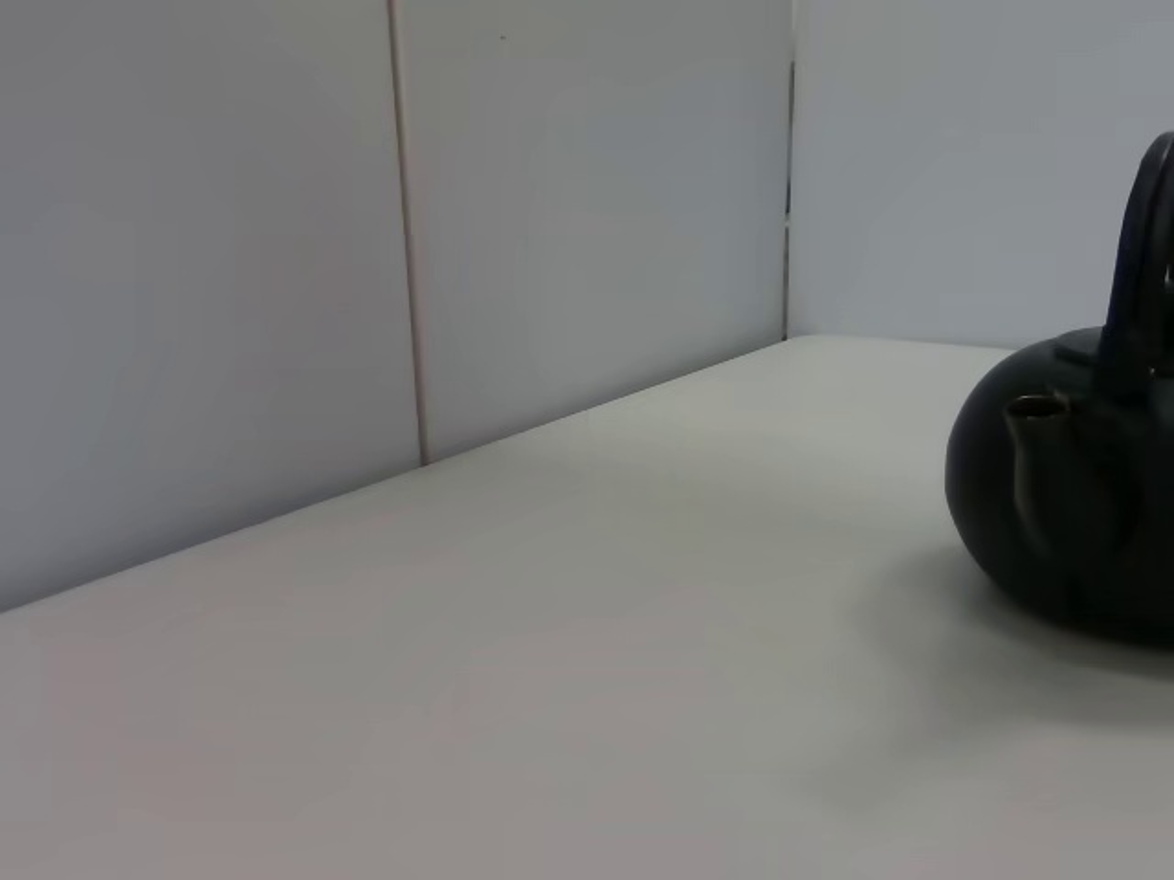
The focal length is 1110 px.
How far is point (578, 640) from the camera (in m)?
0.37
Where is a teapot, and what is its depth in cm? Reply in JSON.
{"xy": [1061, 440], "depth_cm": 29.2}
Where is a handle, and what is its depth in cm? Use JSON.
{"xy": [1134, 352], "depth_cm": 32.5}
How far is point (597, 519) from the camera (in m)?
0.49
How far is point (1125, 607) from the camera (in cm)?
33.5
